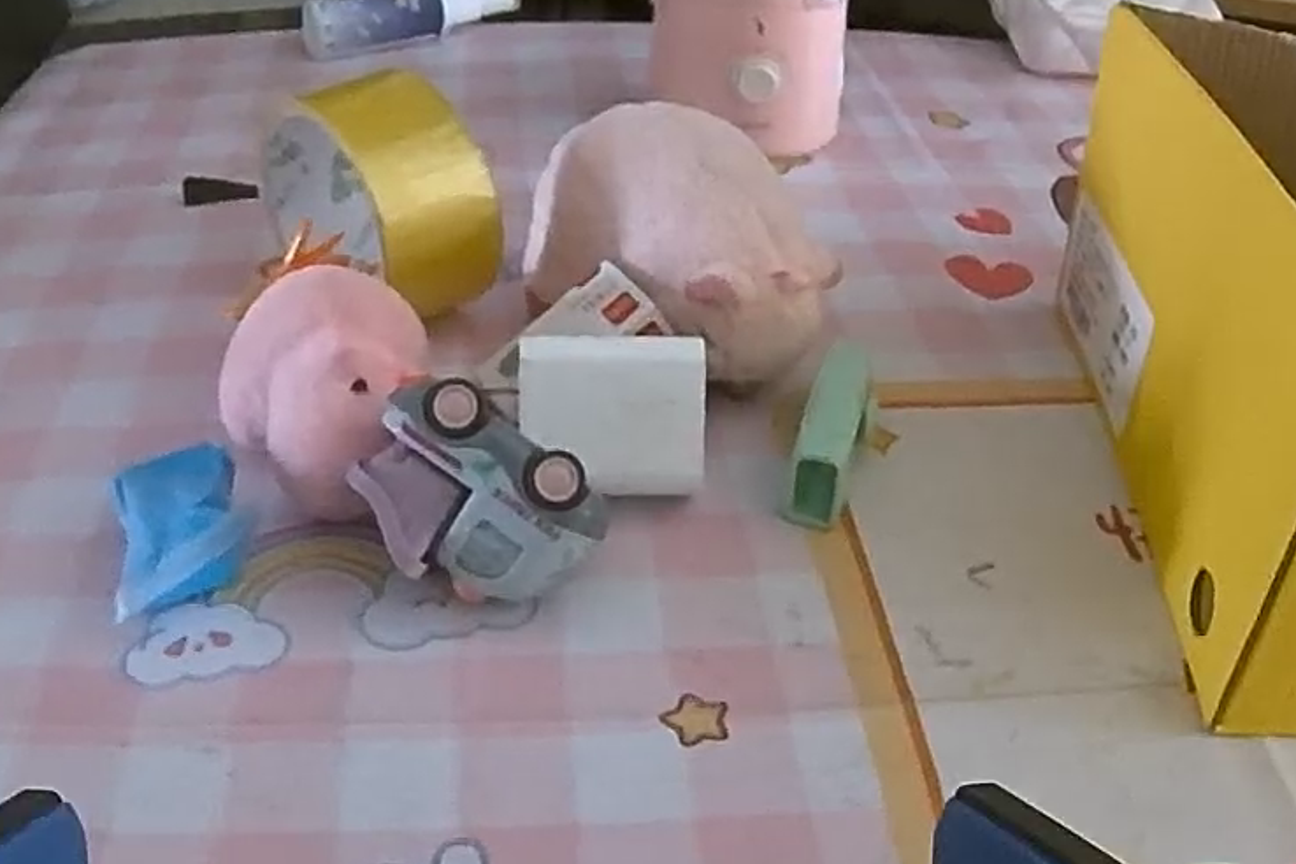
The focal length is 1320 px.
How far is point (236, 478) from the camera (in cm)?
38.0
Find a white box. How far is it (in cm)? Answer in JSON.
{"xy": [617, 413], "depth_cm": 34.8}
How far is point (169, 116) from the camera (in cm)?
60.4
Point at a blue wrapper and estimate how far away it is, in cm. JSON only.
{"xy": [169, 527], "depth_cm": 33.1}
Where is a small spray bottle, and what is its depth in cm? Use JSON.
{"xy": [406, 14], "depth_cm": 65.5}
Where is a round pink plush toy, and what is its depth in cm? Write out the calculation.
Pixel: (318, 378)
Edge pixels: (274, 476), (365, 270)
Size in pixels = √((365 - 274)² + (476 - 270)²) = 225 px
Physical size ≈ 6.4 cm
Depth = focal length · physical size / size in pixels = 1320 · 6.4 / 225 = 37.5 cm
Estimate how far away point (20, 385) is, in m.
0.42
